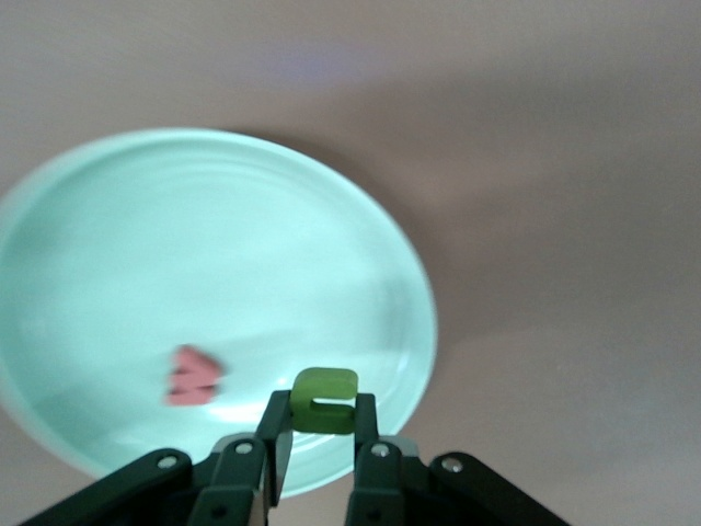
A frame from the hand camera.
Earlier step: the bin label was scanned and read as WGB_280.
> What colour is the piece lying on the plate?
It is reddish-pink.
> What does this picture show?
A black gripper holds a green letter-shaped piece near a pale turquoise plate with a reddish-pink letter-shaped piece on it, all on a plain greyish-brown surface.
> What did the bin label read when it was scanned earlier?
WGB_280
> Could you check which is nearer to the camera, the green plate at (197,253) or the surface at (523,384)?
The green plate at (197,253)
